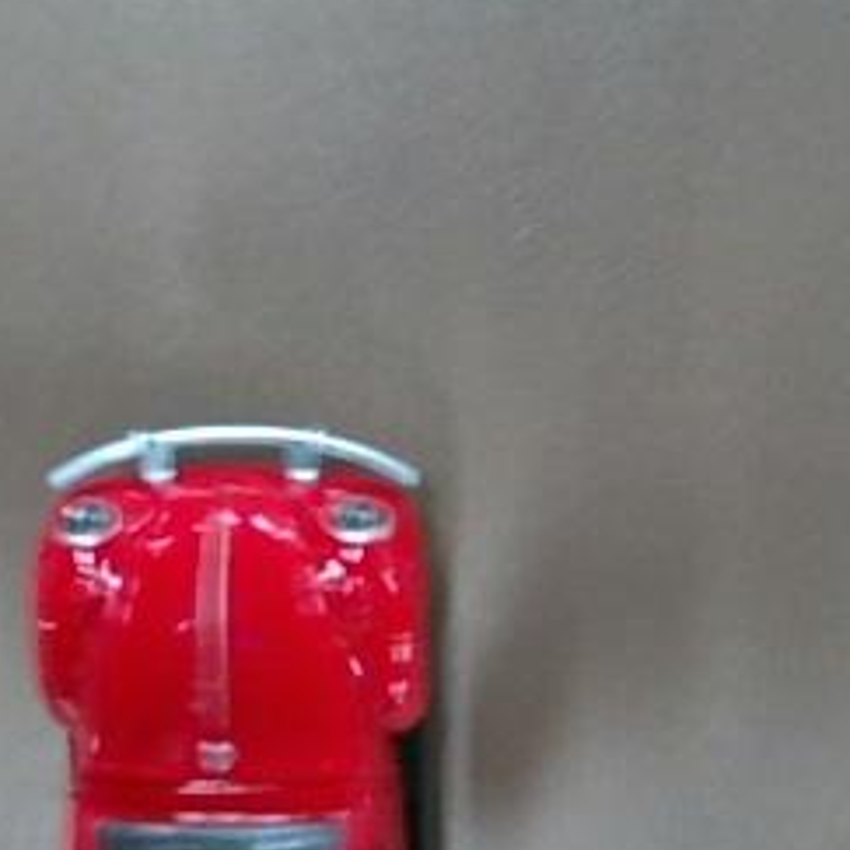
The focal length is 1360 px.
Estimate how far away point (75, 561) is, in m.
0.142
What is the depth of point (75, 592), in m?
0.141
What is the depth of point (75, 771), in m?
0.143
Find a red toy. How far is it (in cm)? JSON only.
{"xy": [229, 606], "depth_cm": 13.9}
